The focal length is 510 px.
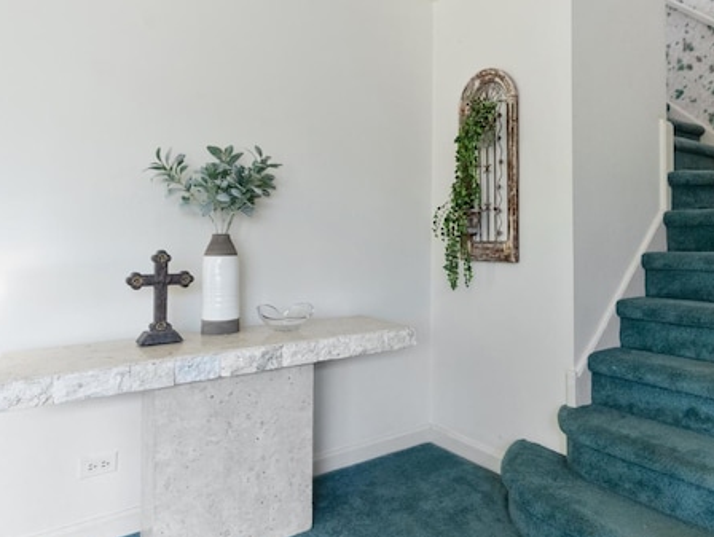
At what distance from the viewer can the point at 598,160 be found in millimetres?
2225

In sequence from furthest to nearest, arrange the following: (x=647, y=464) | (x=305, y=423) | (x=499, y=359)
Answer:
1. (x=499, y=359)
2. (x=305, y=423)
3. (x=647, y=464)

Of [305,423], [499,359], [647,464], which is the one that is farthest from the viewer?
[499,359]

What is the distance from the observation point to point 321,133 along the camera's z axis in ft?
8.42

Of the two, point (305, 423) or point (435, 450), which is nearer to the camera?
point (305, 423)

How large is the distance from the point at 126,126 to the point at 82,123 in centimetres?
15

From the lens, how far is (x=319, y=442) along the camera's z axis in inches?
104

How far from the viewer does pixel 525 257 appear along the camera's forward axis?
7.85ft

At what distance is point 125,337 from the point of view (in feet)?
7.11

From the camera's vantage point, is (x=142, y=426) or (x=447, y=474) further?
(x=447, y=474)

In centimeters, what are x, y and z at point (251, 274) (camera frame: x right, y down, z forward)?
(-47, 2, 242)

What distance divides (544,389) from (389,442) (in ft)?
3.05

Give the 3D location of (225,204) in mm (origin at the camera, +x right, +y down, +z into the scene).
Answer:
(-531, -268, 2167)

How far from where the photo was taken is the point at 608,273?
229cm

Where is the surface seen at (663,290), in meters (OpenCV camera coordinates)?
(1.50, 0.11, 2.35)

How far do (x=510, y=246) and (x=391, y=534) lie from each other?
1342 mm

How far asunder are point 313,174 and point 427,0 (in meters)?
1.31

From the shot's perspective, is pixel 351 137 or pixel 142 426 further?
pixel 351 137

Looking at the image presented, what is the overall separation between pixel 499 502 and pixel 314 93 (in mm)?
2082

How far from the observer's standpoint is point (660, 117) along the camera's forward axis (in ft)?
8.16

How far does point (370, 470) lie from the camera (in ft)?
8.63

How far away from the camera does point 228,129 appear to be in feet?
7.64

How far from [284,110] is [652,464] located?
212cm
